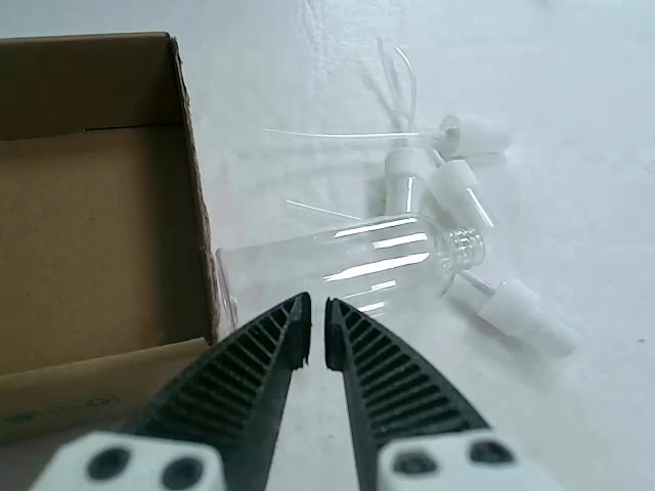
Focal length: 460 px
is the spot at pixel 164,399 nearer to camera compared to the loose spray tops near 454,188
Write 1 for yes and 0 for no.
1
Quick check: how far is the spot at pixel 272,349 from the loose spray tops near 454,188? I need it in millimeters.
160 millimeters
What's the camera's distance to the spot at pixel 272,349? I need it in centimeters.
11.3 centimeters
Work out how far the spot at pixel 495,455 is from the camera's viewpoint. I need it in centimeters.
7.5 centimeters
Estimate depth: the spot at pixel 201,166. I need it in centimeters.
23.9 centimeters
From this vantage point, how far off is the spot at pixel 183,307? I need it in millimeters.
197 millimeters
